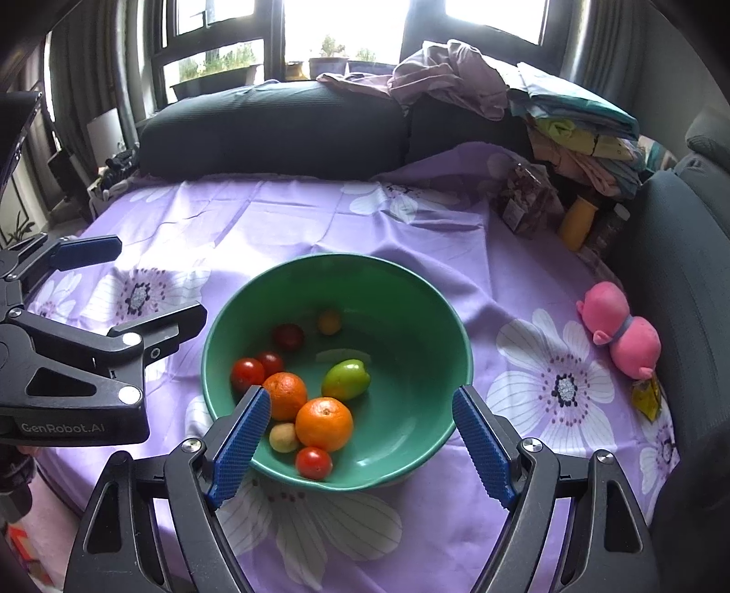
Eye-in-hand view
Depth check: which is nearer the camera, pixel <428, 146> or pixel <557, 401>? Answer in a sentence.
Looking at pixel <428, 146> and pixel <557, 401>, the camera sits closer to pixel <557, 401>.
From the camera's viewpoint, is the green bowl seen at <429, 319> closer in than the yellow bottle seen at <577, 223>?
Yes
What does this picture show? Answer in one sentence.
A robot gripper is held over a green bowl of small fruits and tomatoes on a purple flowered cloth, with a pink toy to the right and windows in the background.
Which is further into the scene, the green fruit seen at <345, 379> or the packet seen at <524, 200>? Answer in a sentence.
Of the green fruit seen at <345, 379> and the packet seen at <524, 200>, the camera is farther from the packet.
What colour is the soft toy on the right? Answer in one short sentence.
The soft toy is pink.
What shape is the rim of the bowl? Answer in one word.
Round
